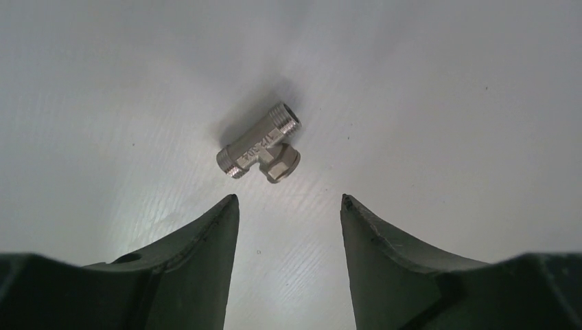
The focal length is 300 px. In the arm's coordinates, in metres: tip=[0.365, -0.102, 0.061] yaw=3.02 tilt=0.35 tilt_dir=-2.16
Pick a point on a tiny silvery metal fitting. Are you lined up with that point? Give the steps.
Tiny silvery metal fitting: at (259, 148)
Going straight down, the gripper lands at: (280, 164)
Error right in the image ~ -0.012 m
Error up in the image ~ 0.012 m
Image right, in the arm's axes = (cos(yaw), sin(yaw)) = (cos(3.02), sin(3.02)) = (-0.993, 0.121)
Image up, in the arm's axes = (-sin(yaw), cos(yaw)) = (-0.121, -0.993)
Move = error right * image right + error up * image up = -0.012 * (-0.993, 0.121) + 0.012 * (-0.121, -0.993) = (0.010, -0.013) m
Goal = tip + move = (0.365, -0.102) + (0.010, -0.013) = (0.375, -0.115) m
Length of the move = sqrt(0.010**2 + (-0.013)**2) = 0.016 m
Lined up (within 0.02 m)? 0.016 < 0.02, so yes
